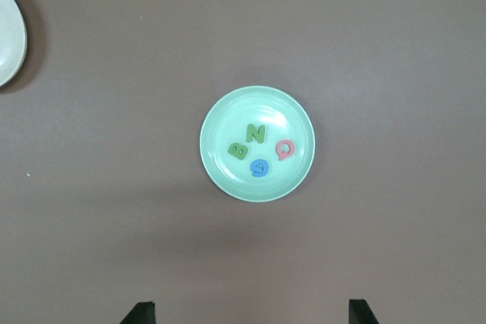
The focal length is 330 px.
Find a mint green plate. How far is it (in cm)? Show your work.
Position in the image: (257, 138)
Endpoints: (257, 86), (257, 201)
Size in pixels = 201 - 86 = 115 px
Physical size: about 19.8 cm
Depth = focal length * physical size / size in pixels = 330 * 19.8 / 115 = 56.8 cm
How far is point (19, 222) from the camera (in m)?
0.619
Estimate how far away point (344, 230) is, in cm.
61.2
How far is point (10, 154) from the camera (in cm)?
59.7
